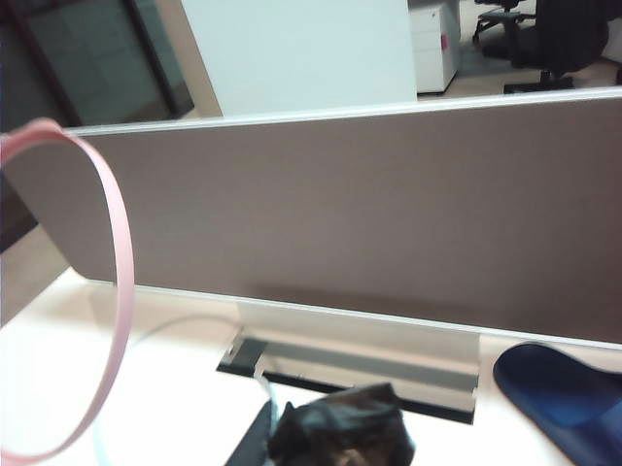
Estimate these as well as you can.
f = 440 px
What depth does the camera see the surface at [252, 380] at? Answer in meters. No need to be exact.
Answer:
The depth is 0.65 m.
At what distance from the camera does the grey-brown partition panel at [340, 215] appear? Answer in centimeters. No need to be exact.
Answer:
Close to 56 cm.
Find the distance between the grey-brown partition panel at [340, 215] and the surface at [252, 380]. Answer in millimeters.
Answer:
Around 284 mm, point to point.
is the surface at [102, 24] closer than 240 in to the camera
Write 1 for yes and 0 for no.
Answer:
1
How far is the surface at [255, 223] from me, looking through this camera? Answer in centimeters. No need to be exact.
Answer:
63 cm from the camera.
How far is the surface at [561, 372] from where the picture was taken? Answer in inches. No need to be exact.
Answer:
Close to 20 in.
